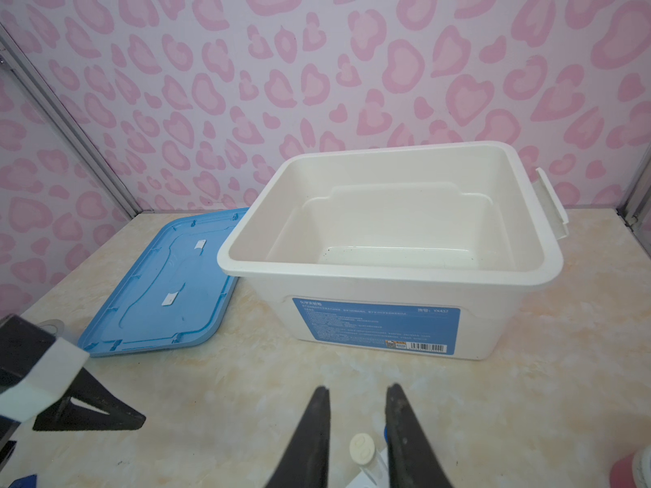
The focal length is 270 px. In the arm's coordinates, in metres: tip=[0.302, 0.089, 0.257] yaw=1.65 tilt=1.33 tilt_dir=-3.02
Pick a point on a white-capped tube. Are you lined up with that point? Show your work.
White-capped tube: pixel (362, 449)
Where the gripper would land, going straight down: below the picture
Error right in the picture ~ -0.010 m
Error up in the picture ~ 0.008 m
Picture right, in the arm's axes = (cos(yaw), sin(yaw)) = (cos(1.65), sin(1.65)) = (-0.079, 0.997)
Picture up, in the arm's axes = (-sin(yaw), cos(yaw)) = (-0.997, -0.079)
Move = error right * picture right + error up * picture up = -0.010 * (-0.079, 0.997) + 0.008 * (-0.997, -0.079) = (-0.007, -0.011) m
New position = tip + move = (0.302, 0.089) + (-0.007, -0.011) = (0.295, 0.078) m
Distance to move = sqrt((-0.007)**2 + (-0.011)**2) = 0.013 m
Lined up (within 0.02 m)? 0.013 < 0.02, so yes
